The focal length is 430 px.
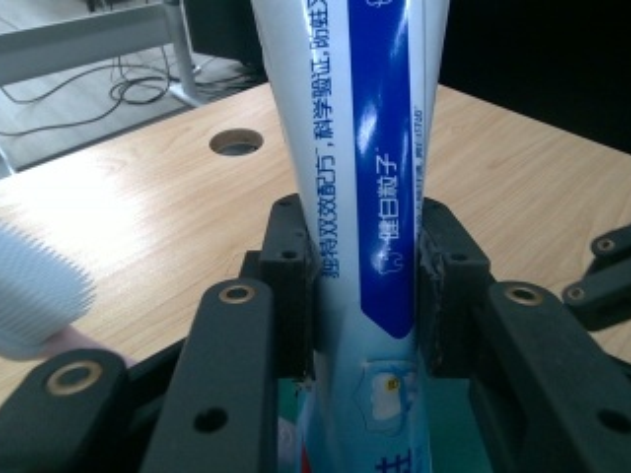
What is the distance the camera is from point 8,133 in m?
1.504

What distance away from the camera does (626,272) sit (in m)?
0.143

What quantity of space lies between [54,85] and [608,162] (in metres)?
1.995

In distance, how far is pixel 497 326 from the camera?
0.069 m

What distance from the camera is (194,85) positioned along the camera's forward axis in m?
1.668

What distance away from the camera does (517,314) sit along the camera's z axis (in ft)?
0.229

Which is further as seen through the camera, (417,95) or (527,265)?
(527,265)

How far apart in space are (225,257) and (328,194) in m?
0.212

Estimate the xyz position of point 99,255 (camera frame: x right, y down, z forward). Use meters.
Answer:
(-0.144, 0.013, 0.290)

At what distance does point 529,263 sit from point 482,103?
243 millimetres

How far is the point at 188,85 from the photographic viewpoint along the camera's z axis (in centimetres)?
164.6

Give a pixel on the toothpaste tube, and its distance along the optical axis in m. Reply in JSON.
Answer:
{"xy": [375, 148], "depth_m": 0.085}

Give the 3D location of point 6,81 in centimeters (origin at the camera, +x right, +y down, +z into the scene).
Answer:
(-90.7, -45.6, 128.0)

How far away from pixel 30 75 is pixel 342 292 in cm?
158.2

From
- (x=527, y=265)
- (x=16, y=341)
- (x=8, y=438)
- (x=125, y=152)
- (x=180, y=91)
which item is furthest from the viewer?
(x=180, y=91)

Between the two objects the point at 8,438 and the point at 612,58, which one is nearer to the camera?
the point at 8,438

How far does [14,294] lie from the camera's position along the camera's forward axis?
3.12 inches

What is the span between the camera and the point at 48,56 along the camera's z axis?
1.308 m
